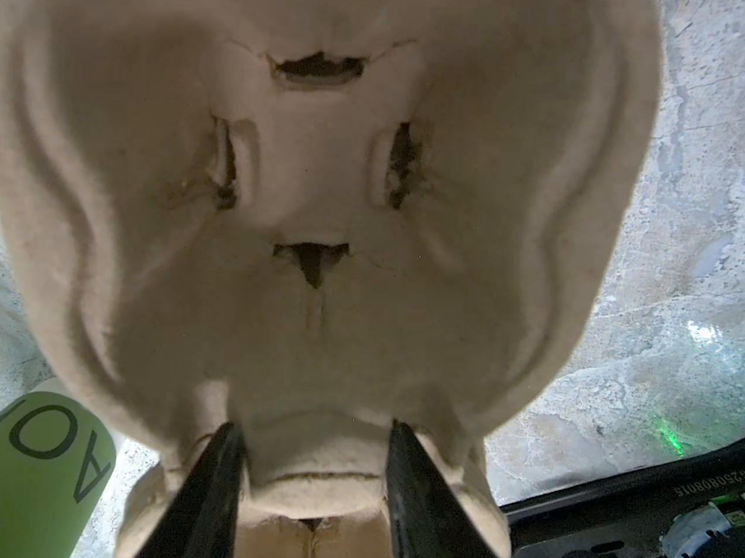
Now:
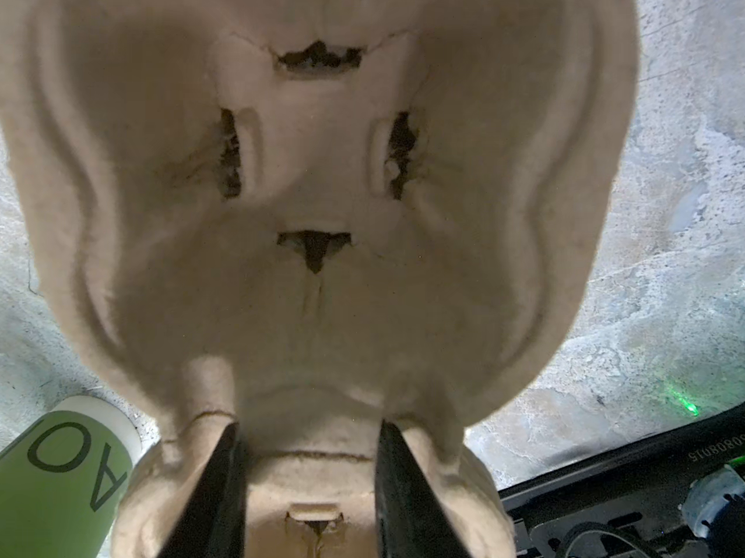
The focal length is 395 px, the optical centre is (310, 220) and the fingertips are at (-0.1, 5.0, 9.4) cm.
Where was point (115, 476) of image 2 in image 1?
[100, 466]
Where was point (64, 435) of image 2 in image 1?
[49, 419]
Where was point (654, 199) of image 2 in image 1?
[683, 244]
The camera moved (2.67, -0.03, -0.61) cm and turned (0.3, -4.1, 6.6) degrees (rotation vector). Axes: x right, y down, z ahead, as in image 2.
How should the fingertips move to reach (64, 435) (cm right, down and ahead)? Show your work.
In image 1: (49, 419)
Lens distortion: small
With the camera's turn undone = (49, 419) rotated by (-0.3, 4.1, -6.6) degrees = (110, 439)
Shift in x = 110 - 64 = 46 px
Pixels from centre = 110 - 310 = -200 px
Depth = (focal length * move right - pixels from centre * move ahead) / shift = (395 * 2.67 - (-200) * (-0.61)) / 46 = (1054.65 - 122) / 46 = 932.65 / 46 = 20.3 cm
Right of the camera: about -12.8 cm
Down from the camera: about 10.4 cm
Offset = (right, down, depth) - fingertips = (-12.8, 10.4, 20.3) - (-0.1, 5.0, 9.4) = (-12.7, 5.4, 10.9) cm
Would closing now pinch that exact spot? no
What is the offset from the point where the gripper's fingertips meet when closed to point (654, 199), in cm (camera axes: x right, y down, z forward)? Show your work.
In image 1: (683, 244)
Lens distortion: small
With the camera's turn undone = (683, 244) rotated by (-0.3, 4.1, -6.6) degrees = (741, 200)
Shift in x = 741 - 654 = 87 px
Pixels from centre = 741 - 310 = 431 px
Depth = (focal length * move right - pixels from centre * move ahead) / shift = (395 * 2.67 - 431 * (-0.61)) / 87 = (1054.65 - (-262.91)) / 87 = 1317.56 / 87 = 15.1 cm
Right of the camera = (x - centre x) * depth / focal length = (654 - 310) * 15.1 / 395 = 13.2 cm
Down from the camera = (y - centre y) * depth / focal length = (199 - 220) * 15.1 / 395 = -0.8 cm
Offset = (right, down, depth) - fingertips = (13.2, -0.8, 15.1) - (-0.1, 5.0, 9.4) = (13.3, -5.8, 5.7) cm
Would closing now pinch that exact spot? no
